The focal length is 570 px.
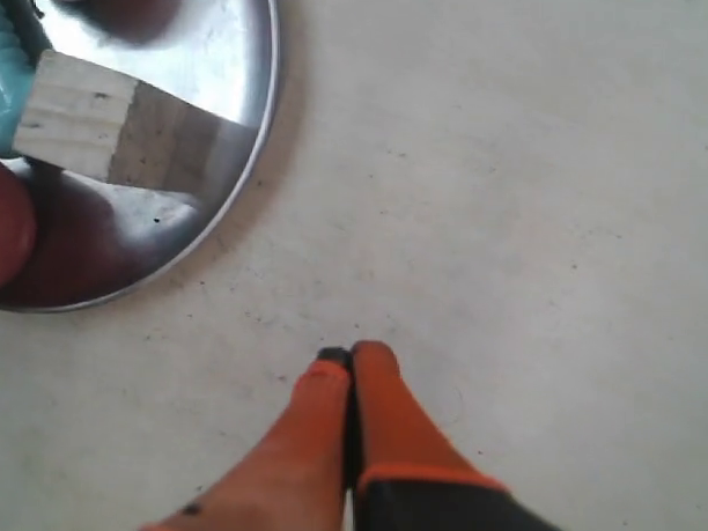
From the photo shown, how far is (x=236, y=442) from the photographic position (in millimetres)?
304

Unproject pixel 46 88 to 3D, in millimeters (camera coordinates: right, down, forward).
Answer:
(-140, -81, 258)

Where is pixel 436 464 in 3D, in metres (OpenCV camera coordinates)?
(0.011, 0.026, 0.076)

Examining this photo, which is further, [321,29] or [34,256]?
[34,256]

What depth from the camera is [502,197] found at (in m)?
0.27

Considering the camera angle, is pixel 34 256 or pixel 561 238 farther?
pixel 34 256

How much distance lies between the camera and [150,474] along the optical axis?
313 mm

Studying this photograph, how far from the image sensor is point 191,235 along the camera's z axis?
291 millimetres

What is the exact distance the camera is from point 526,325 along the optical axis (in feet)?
0.90

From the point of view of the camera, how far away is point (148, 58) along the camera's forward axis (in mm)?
301

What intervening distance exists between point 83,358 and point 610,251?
27.8cm

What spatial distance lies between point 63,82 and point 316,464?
0.25m

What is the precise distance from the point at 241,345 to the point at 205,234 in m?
0.06

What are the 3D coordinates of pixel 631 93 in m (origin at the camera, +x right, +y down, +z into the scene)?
(0.127, -0.079, 0.260)

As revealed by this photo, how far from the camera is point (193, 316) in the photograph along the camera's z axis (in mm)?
306

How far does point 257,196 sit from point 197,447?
136 mm

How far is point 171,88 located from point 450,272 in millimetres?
175

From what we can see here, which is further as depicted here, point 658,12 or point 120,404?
point 120,404

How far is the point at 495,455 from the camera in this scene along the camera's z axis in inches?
10.98

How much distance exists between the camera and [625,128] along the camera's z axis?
0.857ft

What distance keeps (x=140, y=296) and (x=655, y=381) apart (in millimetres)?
259
